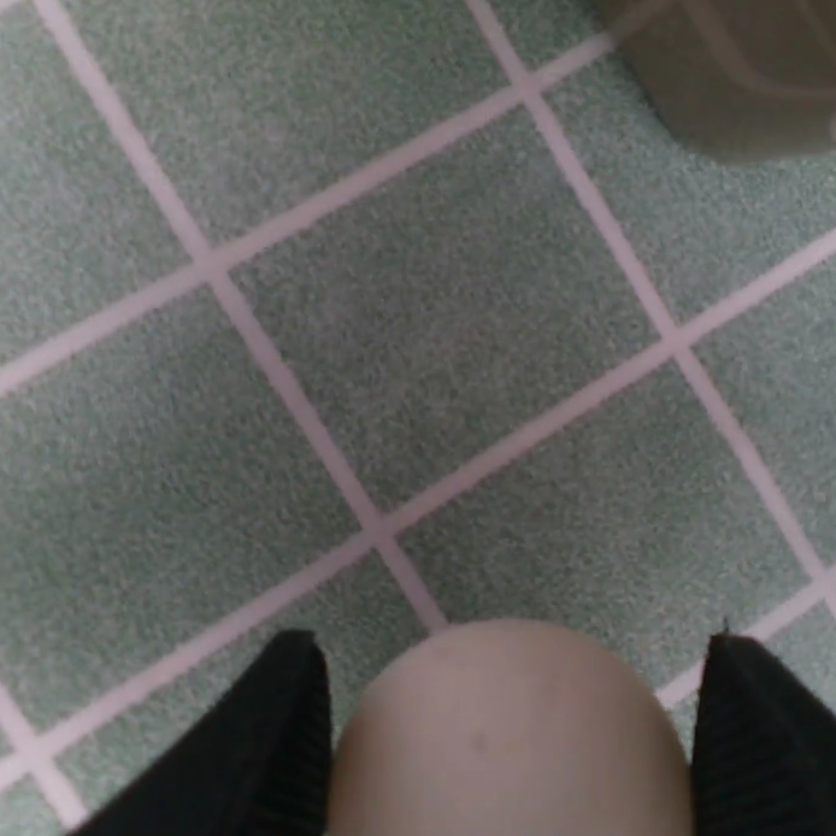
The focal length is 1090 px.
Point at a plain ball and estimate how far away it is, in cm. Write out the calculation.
Location: (510, 754)
Edges: (339, 743), (680, 743)
Size in the image = 680 - 339 = 341 px
Actual size: about 3.5 cm
Distance = focal length * actual size / size in the image = 1090 * 3.5 / 341 = 11.2 cm
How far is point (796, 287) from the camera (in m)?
0.15
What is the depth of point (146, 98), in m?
0.14
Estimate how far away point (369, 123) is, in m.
0.14
